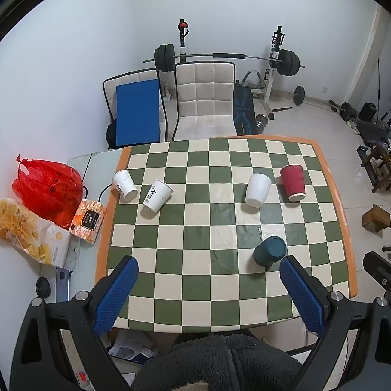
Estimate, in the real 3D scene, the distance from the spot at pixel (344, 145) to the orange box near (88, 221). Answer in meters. Roughly 2.592 m.
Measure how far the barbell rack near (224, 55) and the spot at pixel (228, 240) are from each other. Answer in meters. Roughly 1.827 m.
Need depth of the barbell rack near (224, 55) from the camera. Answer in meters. Roughly 1.470 m.
